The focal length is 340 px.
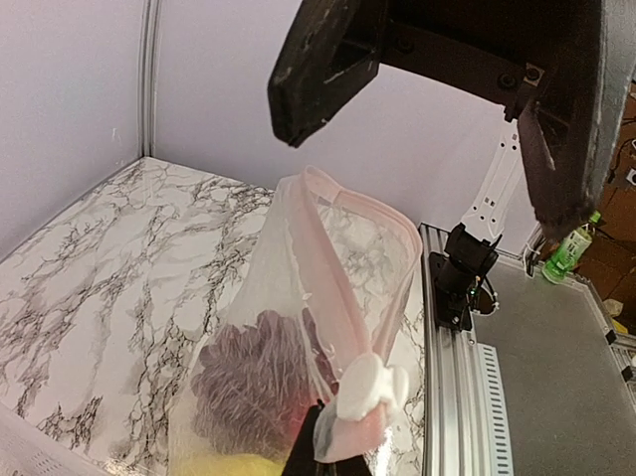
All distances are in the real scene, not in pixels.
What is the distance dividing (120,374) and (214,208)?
1.276 feet

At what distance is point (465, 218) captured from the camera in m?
0.49

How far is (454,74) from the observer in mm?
109

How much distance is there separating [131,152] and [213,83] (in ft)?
0.91

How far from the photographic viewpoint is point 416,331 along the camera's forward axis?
0.50 meters

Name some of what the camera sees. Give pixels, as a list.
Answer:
- zipper (332, 287)

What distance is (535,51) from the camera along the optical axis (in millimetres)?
89

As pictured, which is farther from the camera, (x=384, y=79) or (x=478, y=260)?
(x=384, y=79)

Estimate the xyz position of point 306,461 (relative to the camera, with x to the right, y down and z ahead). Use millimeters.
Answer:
(-3, 49, 62)

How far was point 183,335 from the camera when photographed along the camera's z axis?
0.41 m

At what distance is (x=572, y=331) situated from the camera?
0.56 meters

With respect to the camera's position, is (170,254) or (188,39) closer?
(170,254)

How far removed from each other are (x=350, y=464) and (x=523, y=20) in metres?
0.14

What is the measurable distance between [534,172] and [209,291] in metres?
0.47

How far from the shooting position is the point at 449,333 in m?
0.51

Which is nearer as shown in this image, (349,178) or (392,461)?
(392,461)

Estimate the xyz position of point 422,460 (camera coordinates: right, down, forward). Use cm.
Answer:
(12.4, 26.5, 32.6)

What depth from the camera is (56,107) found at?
462 millimetres
